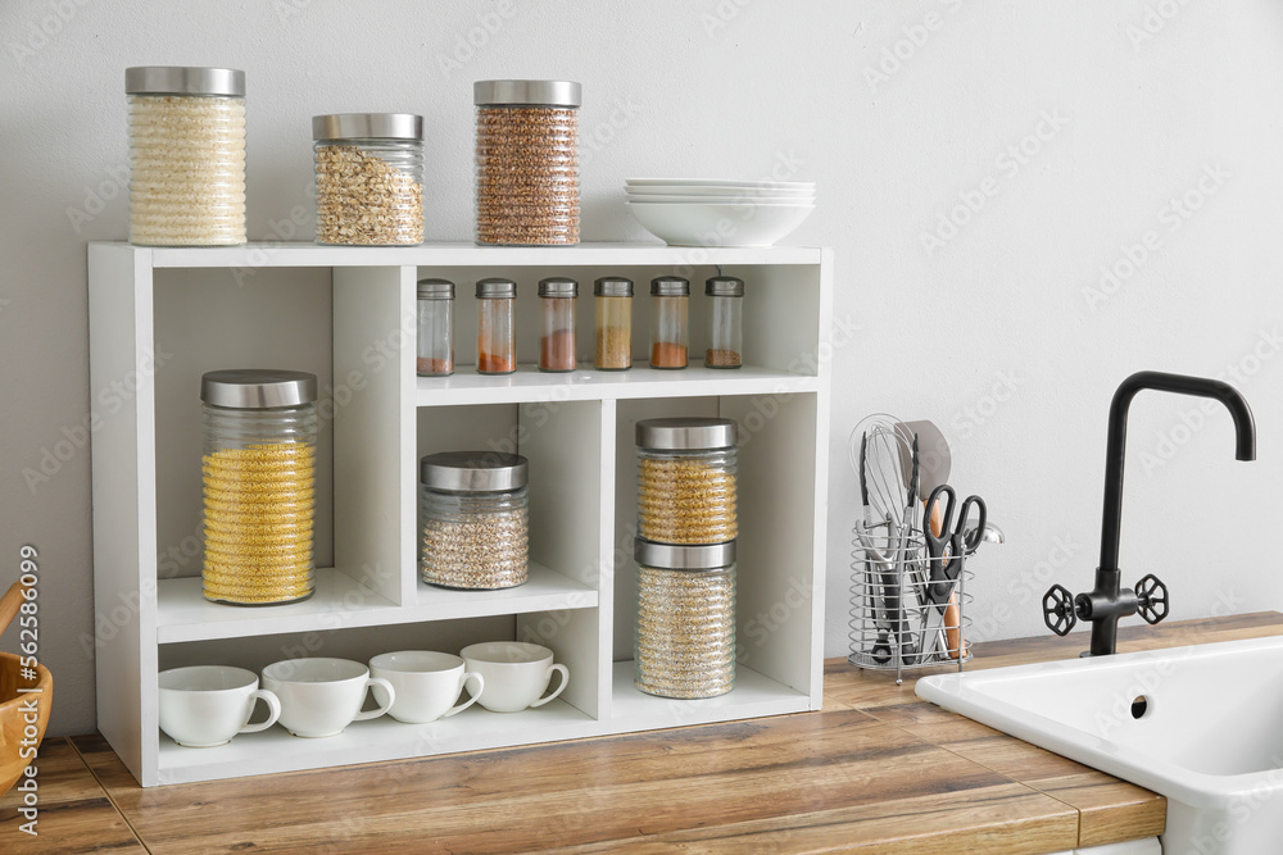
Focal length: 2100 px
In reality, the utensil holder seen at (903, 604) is 0.4 feet wide.
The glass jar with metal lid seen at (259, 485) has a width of 0.3 feet.
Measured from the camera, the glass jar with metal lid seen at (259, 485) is 5.8 feet away.
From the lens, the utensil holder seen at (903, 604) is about 6.8 feet away.
